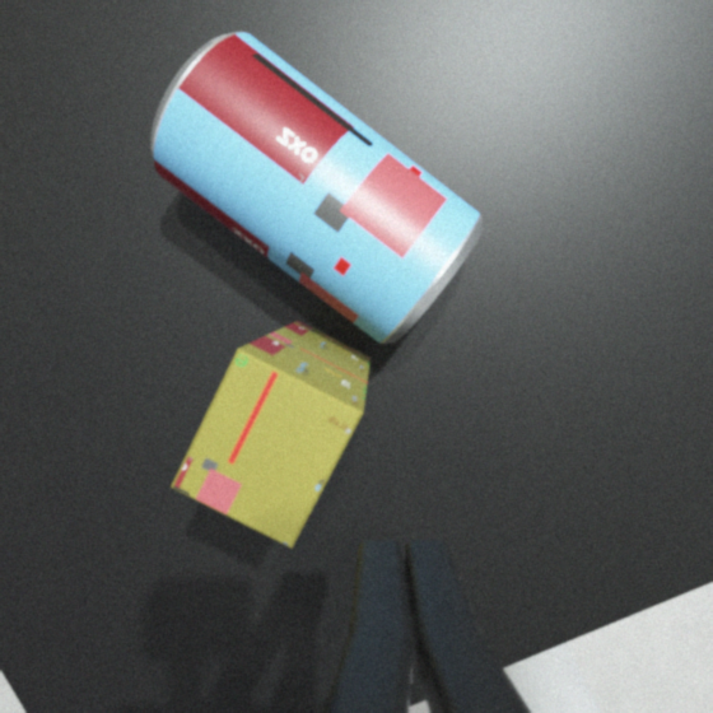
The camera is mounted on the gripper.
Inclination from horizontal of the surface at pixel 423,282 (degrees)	6 degrees
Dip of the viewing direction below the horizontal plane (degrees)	82 degrees
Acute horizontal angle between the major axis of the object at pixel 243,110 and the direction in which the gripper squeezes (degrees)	37 degrees
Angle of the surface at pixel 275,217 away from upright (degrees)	59 degrees
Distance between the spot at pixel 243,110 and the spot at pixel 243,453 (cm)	12 cm
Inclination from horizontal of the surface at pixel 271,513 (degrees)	0 degrees
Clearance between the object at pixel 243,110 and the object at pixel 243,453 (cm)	1 cm
